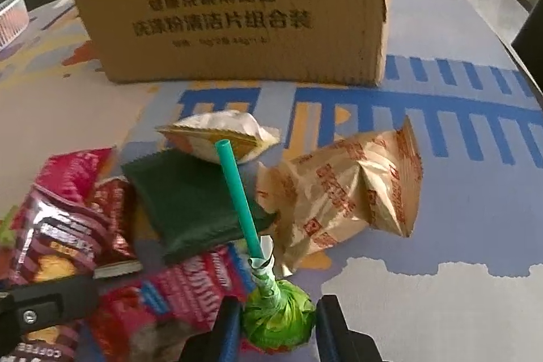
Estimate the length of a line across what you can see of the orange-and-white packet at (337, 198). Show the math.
Real size ≈ 6.4 cm
Endpoints: (279, 217), (422, 172)
Apparent size = √((422 - 279)² + (217 - 172)²) = 150 px
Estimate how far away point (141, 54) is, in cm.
23.9
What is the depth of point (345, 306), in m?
0.145
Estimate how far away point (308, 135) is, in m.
0.207
